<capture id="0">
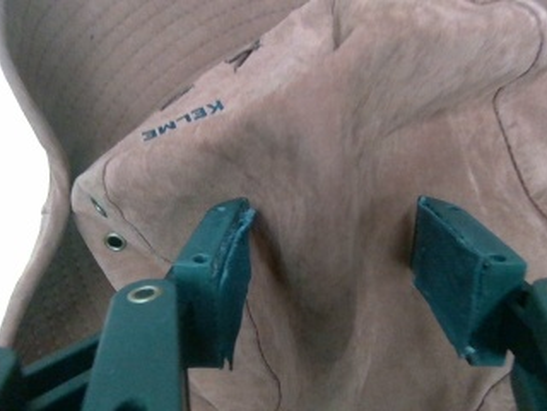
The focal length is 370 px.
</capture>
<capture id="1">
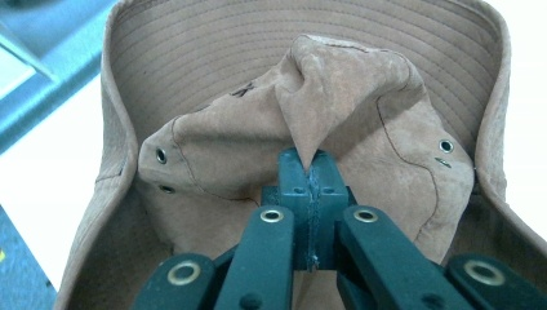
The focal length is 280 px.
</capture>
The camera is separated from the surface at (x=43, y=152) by 38.9 centimeters.
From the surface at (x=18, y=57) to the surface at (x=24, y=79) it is 10.9 centimeters.
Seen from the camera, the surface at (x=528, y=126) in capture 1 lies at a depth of 33.0 centimeters.
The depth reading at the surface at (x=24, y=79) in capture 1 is 123.3 centimeters.
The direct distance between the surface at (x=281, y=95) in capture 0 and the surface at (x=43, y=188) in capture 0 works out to 17.6 centimeters.
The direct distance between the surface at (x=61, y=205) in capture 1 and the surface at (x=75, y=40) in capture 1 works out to 135.7 centimeters.
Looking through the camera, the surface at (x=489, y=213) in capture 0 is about 12.3 centimeters away.
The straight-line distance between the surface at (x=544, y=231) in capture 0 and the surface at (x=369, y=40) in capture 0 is 8.4 centimeters.
